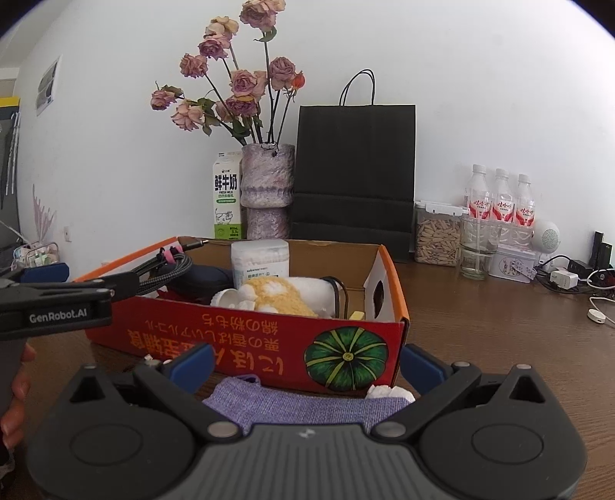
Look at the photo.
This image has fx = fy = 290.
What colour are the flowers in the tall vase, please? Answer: The flowers are mostly a dusty pink.
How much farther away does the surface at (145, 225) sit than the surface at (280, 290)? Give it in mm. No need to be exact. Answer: 653
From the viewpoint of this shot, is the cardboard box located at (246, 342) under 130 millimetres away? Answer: no
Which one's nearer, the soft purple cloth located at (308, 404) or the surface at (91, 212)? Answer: soft purple cloth located at (308, 404)
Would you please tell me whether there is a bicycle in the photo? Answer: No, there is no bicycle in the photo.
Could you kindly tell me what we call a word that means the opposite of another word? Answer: An antonym
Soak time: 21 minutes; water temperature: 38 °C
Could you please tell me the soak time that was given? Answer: 21 minutes
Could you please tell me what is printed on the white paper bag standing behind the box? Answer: The paper bag is actually black, and it looks plain.
